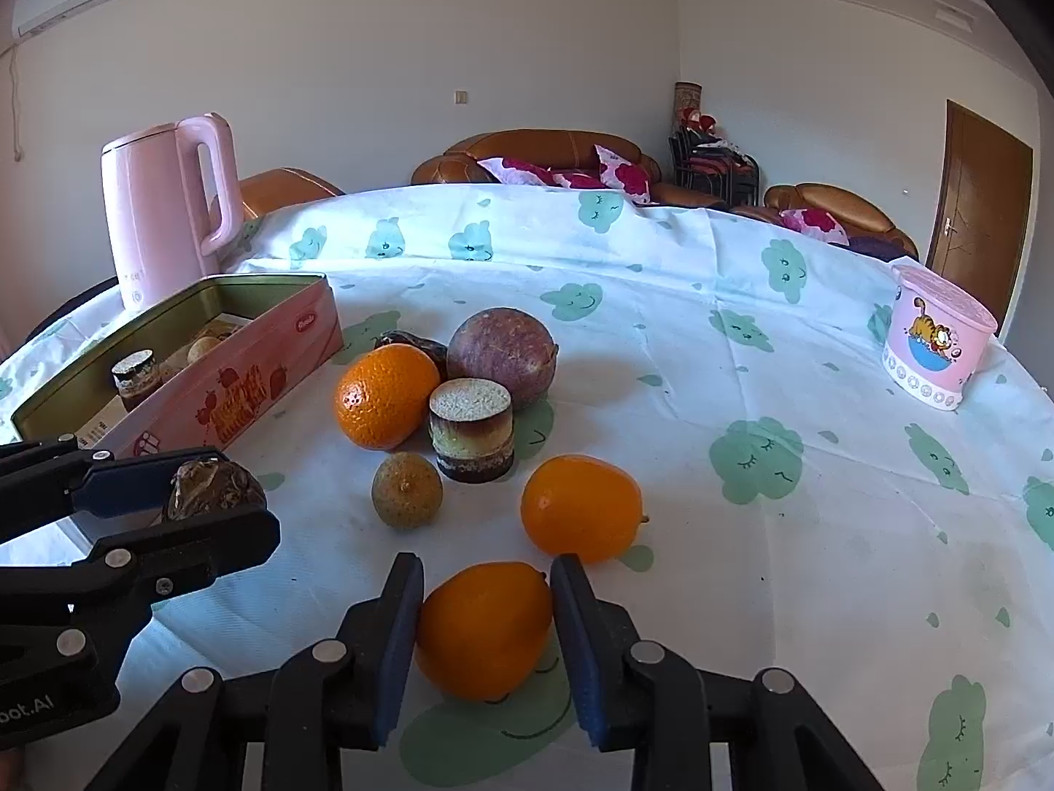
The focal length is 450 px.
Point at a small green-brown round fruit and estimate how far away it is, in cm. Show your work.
Location: (407, 492)
Edge pixels: (407, 452), (407, 529)
Size in the image = 529 - 452 = 77 px
Physical size ≈ 2.7 cm
Depth = focal length · physical size / size in the image = 450 · 2.7 / 77 = 15.8 cm
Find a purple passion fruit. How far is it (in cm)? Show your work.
Location: (502, 347)
Edge pixels: (456, 331), (553, 376)
Size in the image = √((553 - 456)² + (376 - 331)²) = 107 px
Physical size ≈ 4.7 cm
Depth = focal length · physical size / size in the image = 450 · 4.7 / 107 = 19.8 cm
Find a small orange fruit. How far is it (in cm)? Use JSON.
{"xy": [483, 630], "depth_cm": 9.9}
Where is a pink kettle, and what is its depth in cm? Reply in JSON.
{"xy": [168, 203], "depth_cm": 34.8}
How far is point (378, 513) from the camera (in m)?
0.155
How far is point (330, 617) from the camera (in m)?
0.132
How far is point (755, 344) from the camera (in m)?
0.258
